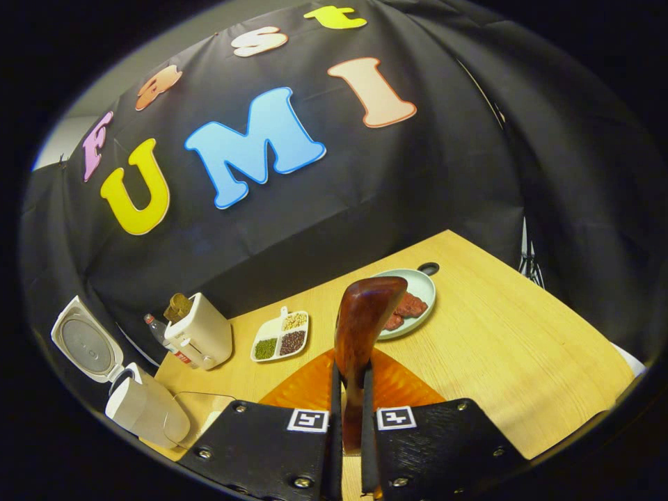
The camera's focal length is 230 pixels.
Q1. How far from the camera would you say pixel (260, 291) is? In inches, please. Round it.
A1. 26 inches.

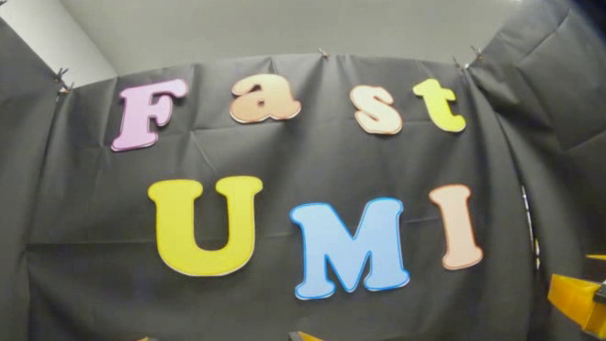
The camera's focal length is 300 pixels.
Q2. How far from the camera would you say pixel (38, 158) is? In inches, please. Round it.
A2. 34 inches.

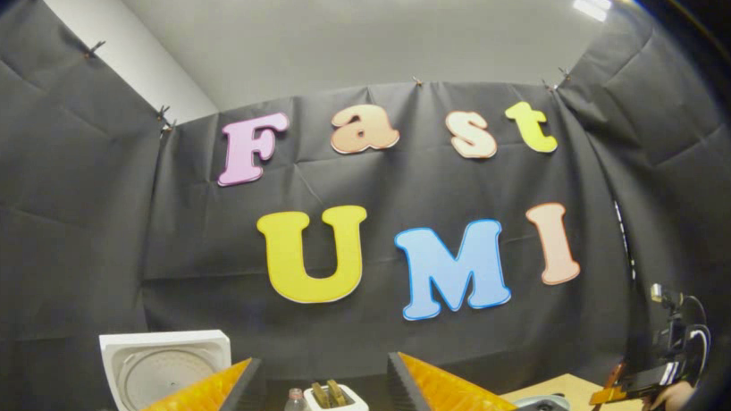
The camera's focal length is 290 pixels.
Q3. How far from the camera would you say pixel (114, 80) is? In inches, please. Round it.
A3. 30 inches.

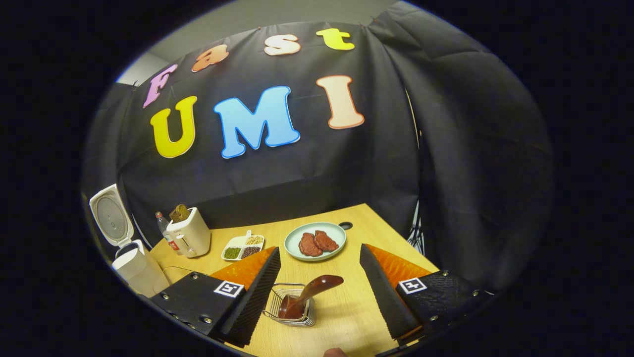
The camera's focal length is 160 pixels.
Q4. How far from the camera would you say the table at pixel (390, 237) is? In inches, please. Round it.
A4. 17 inches.

